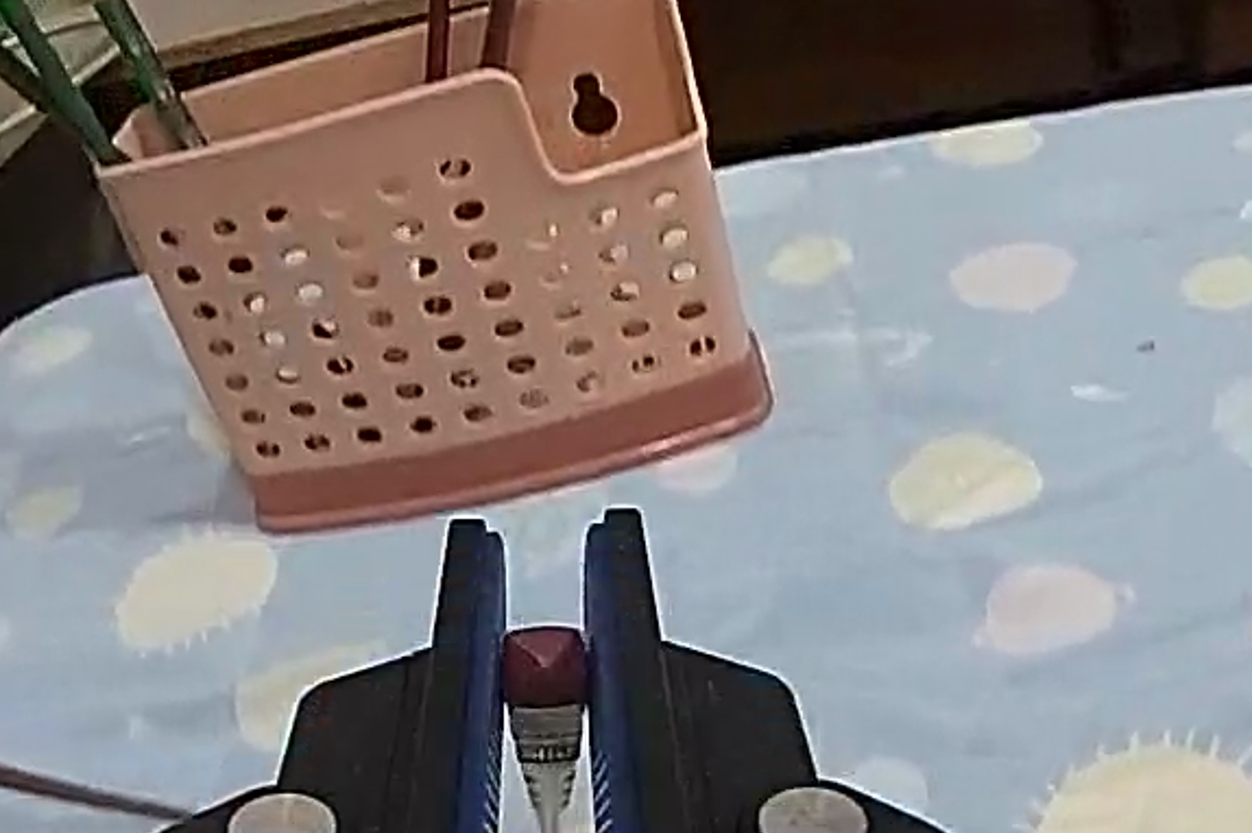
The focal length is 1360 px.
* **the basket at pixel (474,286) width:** 18.0 centimeters
